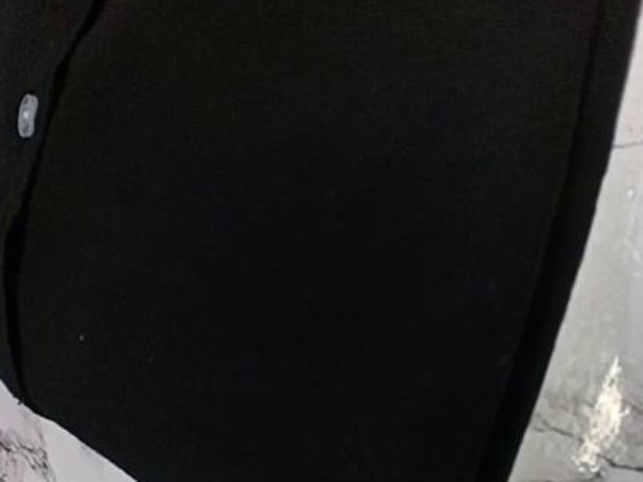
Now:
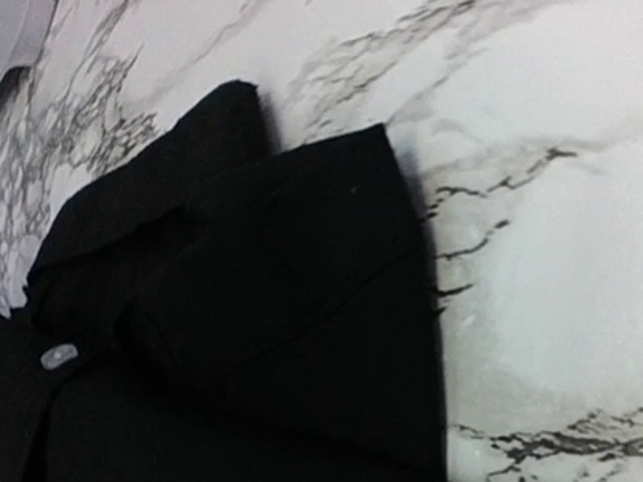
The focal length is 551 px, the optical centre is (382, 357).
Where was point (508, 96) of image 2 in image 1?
out of view
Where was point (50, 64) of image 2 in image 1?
out of view
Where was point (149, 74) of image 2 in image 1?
out of view
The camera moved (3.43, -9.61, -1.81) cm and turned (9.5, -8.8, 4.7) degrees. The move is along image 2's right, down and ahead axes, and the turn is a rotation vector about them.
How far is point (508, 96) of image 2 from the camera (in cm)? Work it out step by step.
Same point in image 1: out of view, so can't triangulate
Depth ~ 9.3 cm
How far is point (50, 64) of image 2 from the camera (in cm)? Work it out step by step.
Same point in image 1: out of view, so can't triangulate
Depth ~ 29.1 cm
